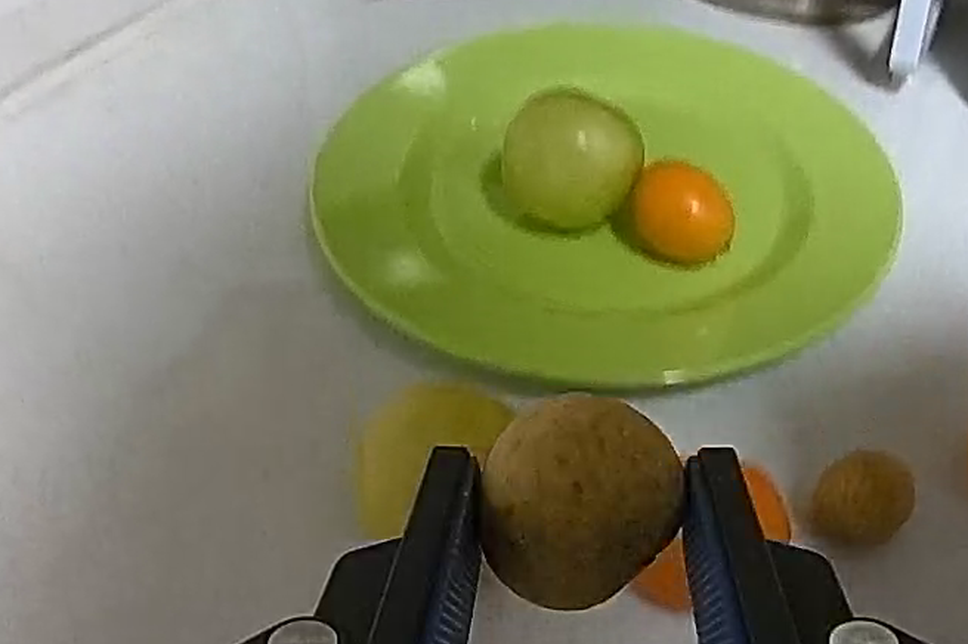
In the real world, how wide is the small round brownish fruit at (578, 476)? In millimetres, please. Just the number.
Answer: 25
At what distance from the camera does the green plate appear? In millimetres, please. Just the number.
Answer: 325
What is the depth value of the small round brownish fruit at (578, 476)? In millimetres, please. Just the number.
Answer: 108
